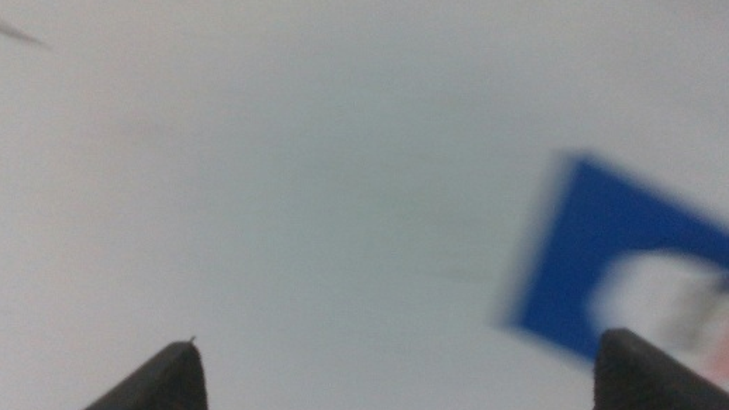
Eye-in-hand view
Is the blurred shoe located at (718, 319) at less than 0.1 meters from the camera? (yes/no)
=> no
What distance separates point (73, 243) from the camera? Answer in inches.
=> 11.9 inches
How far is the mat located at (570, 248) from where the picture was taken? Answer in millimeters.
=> 306 millimeters
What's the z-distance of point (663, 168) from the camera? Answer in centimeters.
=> 30.9 centimeters
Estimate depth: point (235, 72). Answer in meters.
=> 0.308 meters
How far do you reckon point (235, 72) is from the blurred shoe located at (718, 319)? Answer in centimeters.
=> 26.1 centimeters
